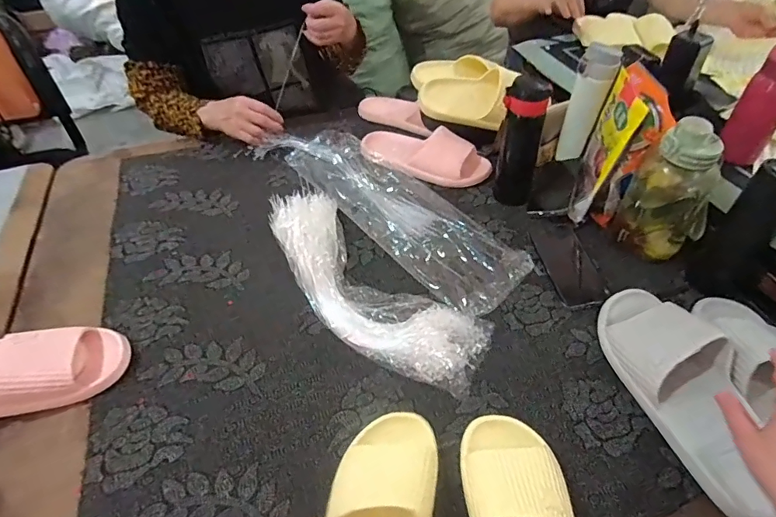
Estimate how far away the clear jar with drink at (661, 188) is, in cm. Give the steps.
Endpoints: (708, 121), (641, 255)
Actual size ≈ 22.0 cm
Apparent size = sqrt((708 - 641)^2 + (255 - 121)^2) = 150 px
Focal length ≈ 440 px
Depth = focal length * actual size / apparent size = 440 * 22.0 / 150 = 64.5 cm
